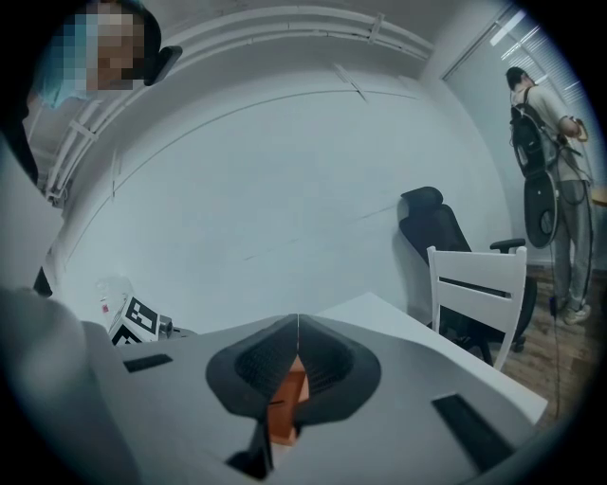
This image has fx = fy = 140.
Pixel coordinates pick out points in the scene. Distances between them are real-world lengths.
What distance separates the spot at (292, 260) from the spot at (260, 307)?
33.1 cm.
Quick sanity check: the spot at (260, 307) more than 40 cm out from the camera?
Yes.
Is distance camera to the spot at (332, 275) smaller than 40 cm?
No.
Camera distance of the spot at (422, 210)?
75.3 cm.
